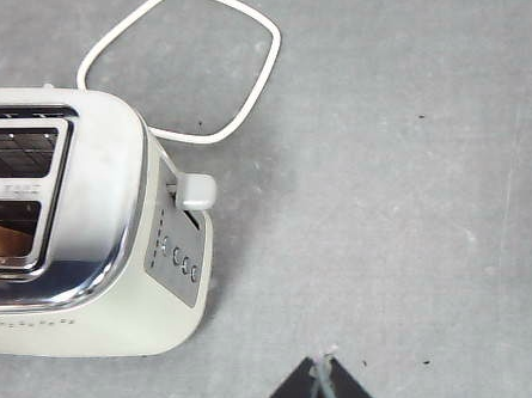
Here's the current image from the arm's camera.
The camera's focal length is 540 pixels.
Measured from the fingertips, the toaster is 24cm away.
